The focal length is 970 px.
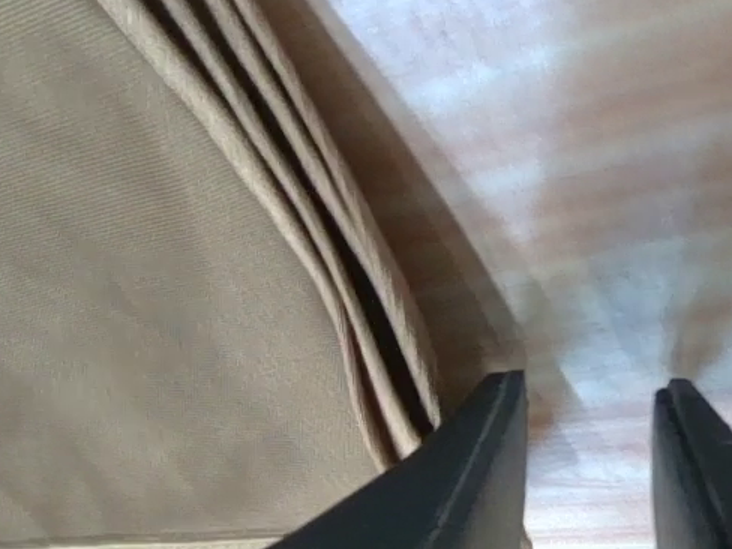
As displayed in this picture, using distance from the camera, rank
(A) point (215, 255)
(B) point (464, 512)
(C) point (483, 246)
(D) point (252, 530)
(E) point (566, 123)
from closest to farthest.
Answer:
(B) point (464, 512), (E) point (566, 123), (C) point (483, 246), (A) point (215, 255), (D) point (252, 530)

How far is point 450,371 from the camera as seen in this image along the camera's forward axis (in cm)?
16.3

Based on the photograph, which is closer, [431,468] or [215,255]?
[431,468]

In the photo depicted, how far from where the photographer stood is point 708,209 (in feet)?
0.394

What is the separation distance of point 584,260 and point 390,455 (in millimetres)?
65

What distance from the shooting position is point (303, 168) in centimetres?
14.0

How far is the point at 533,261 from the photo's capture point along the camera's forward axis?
138 millimetres

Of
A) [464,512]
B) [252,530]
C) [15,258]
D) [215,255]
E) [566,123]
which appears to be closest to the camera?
[464,512]

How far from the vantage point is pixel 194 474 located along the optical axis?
0.221m

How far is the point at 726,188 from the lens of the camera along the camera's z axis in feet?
0.383

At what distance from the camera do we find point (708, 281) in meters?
0.129

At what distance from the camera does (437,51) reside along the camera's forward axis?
12.0cm

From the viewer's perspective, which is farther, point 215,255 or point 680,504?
point 215,255

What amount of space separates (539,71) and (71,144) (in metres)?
0.080

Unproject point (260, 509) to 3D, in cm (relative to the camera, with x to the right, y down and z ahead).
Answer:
(-2.2, 5.1, 22.0)

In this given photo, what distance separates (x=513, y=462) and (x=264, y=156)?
0.054 m

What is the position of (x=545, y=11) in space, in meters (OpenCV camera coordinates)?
(0.021, -0.030, 0.110)

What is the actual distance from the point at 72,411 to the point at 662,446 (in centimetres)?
13.9

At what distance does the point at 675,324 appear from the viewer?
0.449 feet

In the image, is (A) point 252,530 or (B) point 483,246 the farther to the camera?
(A) point 252,530

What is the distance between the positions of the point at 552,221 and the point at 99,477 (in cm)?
14.4

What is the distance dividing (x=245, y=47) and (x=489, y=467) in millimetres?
62

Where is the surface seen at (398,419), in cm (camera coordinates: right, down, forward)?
(0.6, 2.5, 17.0)
